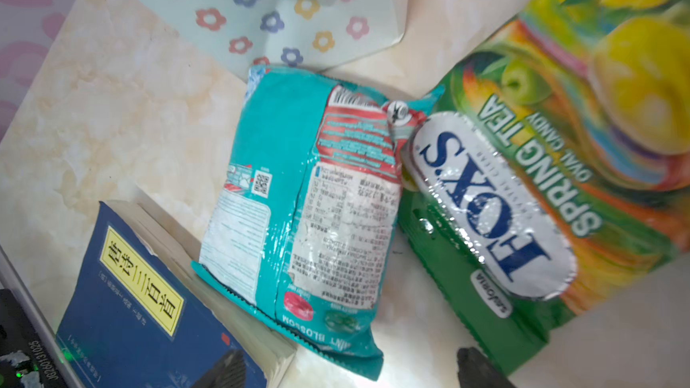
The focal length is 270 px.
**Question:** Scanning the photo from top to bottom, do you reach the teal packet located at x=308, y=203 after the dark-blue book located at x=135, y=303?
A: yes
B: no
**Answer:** B

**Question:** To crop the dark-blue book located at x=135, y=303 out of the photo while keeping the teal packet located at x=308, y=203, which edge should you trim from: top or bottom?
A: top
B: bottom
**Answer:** B

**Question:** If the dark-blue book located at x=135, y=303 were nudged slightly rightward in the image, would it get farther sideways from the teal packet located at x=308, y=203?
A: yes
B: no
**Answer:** B

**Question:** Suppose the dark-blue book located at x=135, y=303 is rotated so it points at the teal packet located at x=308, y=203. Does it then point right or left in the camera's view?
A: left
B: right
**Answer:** B

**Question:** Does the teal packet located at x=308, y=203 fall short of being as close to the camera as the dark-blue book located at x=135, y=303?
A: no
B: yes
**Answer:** A

